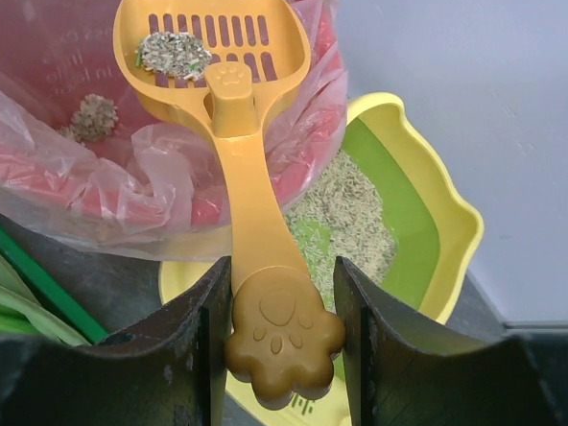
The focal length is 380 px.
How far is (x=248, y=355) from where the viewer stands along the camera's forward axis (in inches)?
4.31

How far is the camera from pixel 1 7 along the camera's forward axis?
0.803 feet

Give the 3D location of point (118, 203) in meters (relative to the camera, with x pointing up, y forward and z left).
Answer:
(0.004, 0.161, 0.071)

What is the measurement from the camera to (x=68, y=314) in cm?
28.2

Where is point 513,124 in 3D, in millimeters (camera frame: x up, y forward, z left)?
(124, 514, -320)

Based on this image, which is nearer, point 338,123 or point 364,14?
point 338,123

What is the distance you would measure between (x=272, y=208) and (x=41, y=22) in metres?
0.254

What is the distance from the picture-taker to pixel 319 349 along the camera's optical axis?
0.364ft

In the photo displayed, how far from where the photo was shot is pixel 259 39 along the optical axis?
0.788ft

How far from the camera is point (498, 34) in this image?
0.462 m

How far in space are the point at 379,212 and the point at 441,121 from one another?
0.174 meters

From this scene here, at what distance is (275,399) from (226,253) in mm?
133

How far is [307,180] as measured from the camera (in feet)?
0.728

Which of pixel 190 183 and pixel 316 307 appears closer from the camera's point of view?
pixel 316 307

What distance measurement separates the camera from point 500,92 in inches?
19.74

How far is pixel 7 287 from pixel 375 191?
0.440 meters

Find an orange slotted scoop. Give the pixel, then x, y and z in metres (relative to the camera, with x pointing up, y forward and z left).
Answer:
(229, 104), at (0.043, 0.151, 0.022)

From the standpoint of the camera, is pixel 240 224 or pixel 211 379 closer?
pixel 211 379
